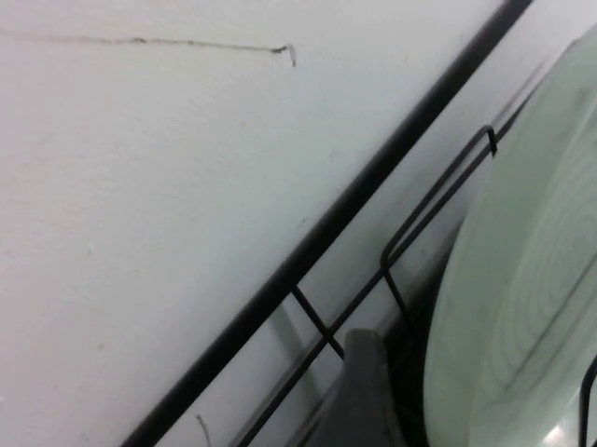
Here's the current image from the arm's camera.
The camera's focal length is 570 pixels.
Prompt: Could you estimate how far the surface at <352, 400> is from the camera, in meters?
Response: approximately 0.086m

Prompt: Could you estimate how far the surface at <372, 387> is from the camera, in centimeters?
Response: approximately 8.9cm

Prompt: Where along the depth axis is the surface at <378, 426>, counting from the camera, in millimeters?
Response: approximately 79mm

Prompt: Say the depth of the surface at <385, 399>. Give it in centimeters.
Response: approximately 8.7cm

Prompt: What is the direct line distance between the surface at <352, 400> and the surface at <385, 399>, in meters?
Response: approximately 0.005m

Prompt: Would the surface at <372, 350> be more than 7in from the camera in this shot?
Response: no

